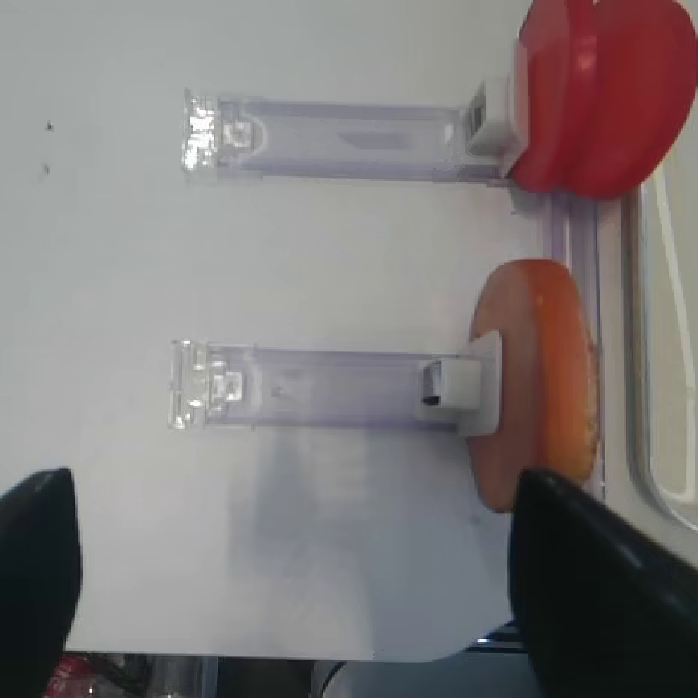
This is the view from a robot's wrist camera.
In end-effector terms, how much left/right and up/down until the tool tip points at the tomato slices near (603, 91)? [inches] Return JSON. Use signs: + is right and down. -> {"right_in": 4.5, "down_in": -2.0}
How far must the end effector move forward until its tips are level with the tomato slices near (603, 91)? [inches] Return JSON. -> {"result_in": 7.1}
